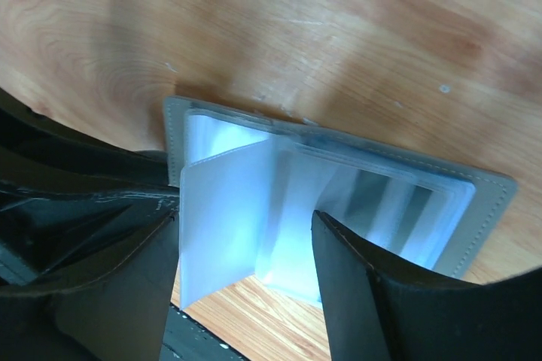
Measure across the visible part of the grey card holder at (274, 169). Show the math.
Physical span ≈ 13.3 cm
Edge pixels: (180, 201), (510, 199)
Span in pixels = √((510 - 180)² + (201 - 199)²) = 330 px
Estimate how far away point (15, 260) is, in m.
0.12
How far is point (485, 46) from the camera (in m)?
0.11
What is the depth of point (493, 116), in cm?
11.7
